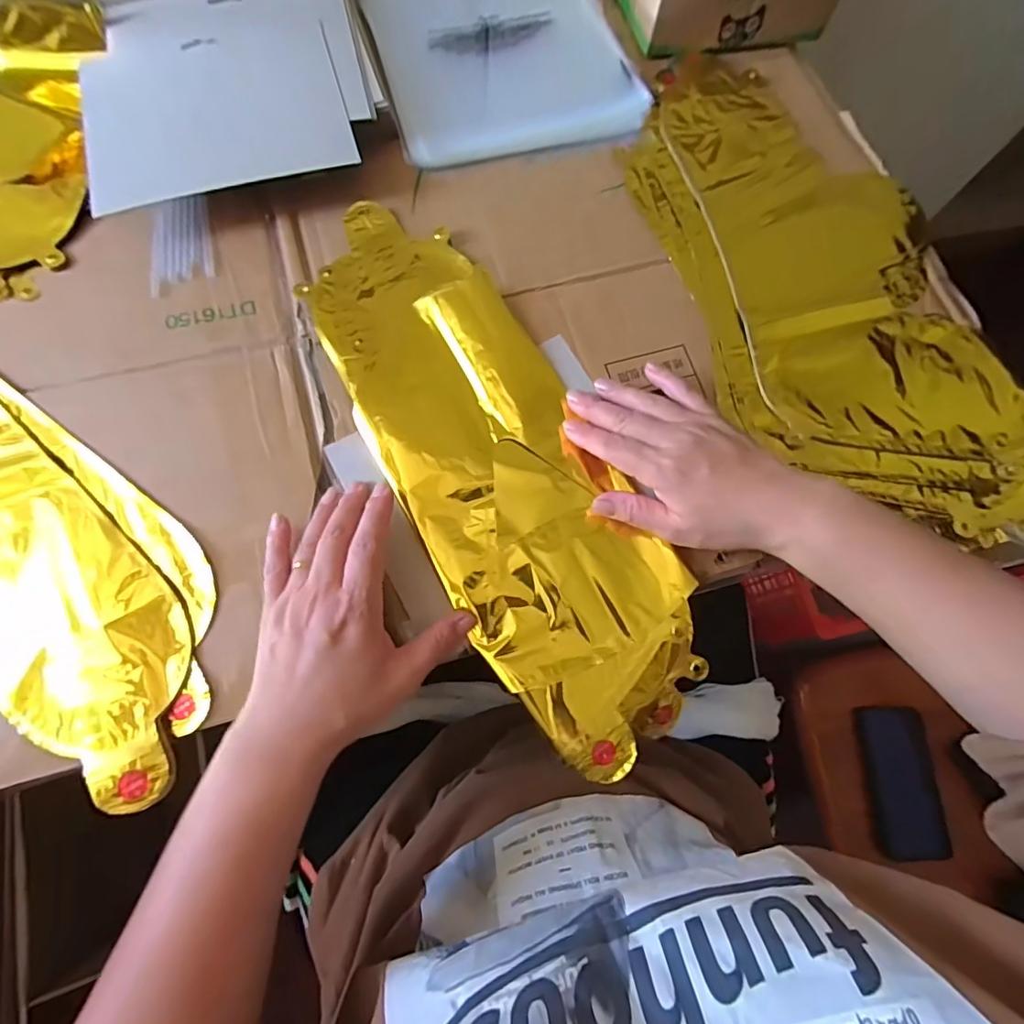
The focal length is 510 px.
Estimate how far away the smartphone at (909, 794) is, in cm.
59.4
